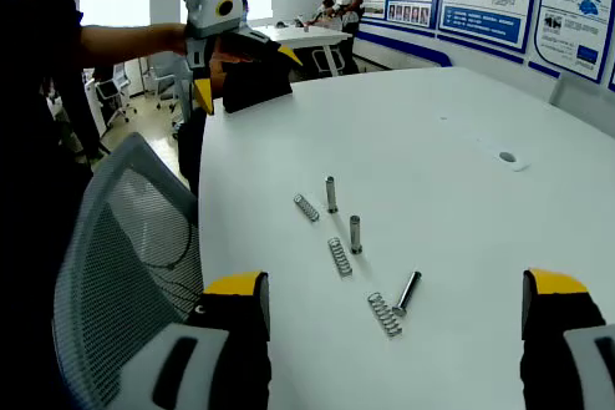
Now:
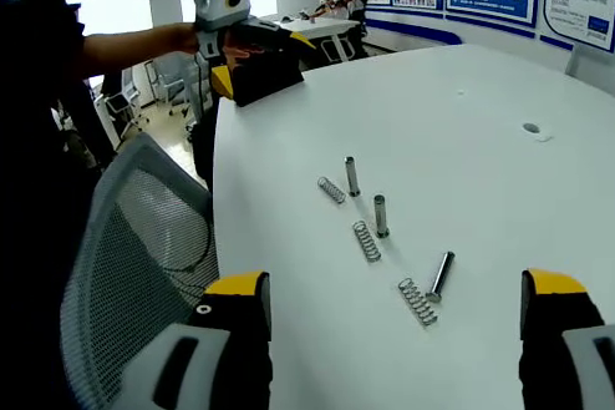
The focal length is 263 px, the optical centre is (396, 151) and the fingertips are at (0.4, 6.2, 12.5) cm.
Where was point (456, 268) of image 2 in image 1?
[422, 286]
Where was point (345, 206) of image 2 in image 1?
[320, 223]
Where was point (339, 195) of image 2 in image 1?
[312, 213]
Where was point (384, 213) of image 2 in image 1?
[358, 232]
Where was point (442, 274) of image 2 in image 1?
[408, 291]
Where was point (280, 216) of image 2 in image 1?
[260, 227]
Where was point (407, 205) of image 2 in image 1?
[381, 225]
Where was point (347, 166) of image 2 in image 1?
[328, 185]
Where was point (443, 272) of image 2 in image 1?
[410, 289]
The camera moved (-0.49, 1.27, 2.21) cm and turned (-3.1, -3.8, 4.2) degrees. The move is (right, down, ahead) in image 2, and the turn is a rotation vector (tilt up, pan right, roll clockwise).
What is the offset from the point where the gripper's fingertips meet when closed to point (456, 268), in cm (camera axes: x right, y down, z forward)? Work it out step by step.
Same point in image 1: (422, 286)
Lens distortion: too large to triangulate
Depth ≈ 25.8 cm
Right of the camera ≈ 6.4 cm
Down from the camera ≈ 12.6 cm
From the fingertips = (right, down, depth) - fingertips = (6.4, 12.6, 25.8) - (0.4, 6.2, 12.5) = (6.0, 6.4, 13.3) cm
Is that point where the fingertips would close? no
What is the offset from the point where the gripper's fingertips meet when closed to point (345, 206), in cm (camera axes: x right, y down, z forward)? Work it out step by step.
Same point in image 1: (320, 223)
Lens distortion: small
Without the rotation = (320, 223) rotated by (3.1, 3.8, -4.2) degrees = (344, 211)
Shift in y = 211 - 206 = 5 px, too small to triangulate
Depth ≈ 34.0 cm
Right of the camera ≈ -6.8 cm
Down from the camera ≈ 7.3 cm
From the fingertips = (right, down, depth) - fingertips = (-6.8, 7.3, 34.0) - (0.4, 6.2, 12.5) = (-7.2, 1.1, 21.5) cm
Is that point where the fingertips would close? no
